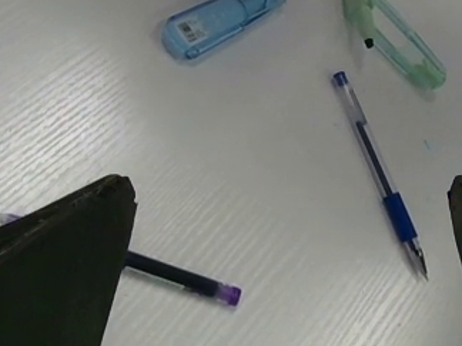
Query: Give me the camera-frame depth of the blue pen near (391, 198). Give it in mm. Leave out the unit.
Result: 337
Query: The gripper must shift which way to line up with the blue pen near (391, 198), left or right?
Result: right
